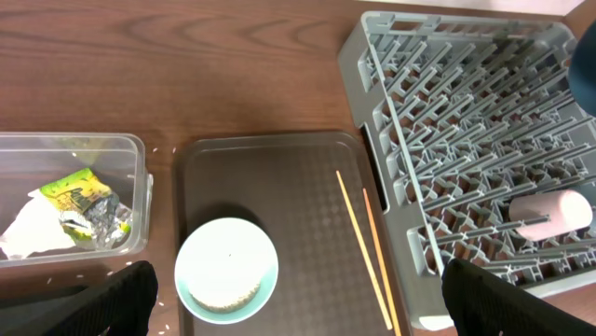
Of the surface at [172, 131] and the surface at [101, 211], the one nearer the lens is the surface at [101, 211].
The camera's distance to the surface at [509, 23] comes out to 544 millimeters.
Comparing how far the surface at [351, 150] and the surface at [264, 245] are from the camera, the nearer is the surface at [264, 245].
Measured from the camera, the closer of the surface at [91, 23] and the surface at [122, 217] is the surface at [122, 217].
Between the surface at [172, 131] and the surface at [122, 217], the distance is 162 millimeters.
The vector from the surface at [509, 23] to the surface at [351, 150] has a length of 379 millimeters.
